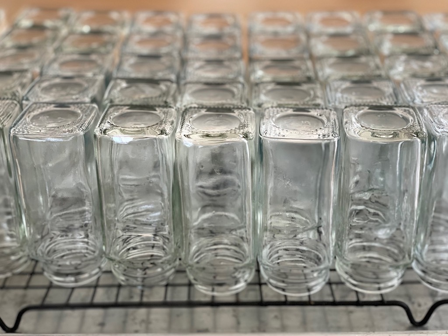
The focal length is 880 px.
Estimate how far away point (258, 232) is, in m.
0.525
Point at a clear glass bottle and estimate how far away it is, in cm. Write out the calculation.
Pixel: (217, 197)
Opposite edges: (215, 109), (220, 294)
Size in the image = sqrt((220 - 215)**2 + (294 - 109)**2) = 185 px
Real size ~ 10.8 cm
Depth = focal length * real size / size in the image = 880 * 10.8 / 185 = 51.4 cm
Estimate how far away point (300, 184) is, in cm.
50.5
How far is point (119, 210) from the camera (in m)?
0.518
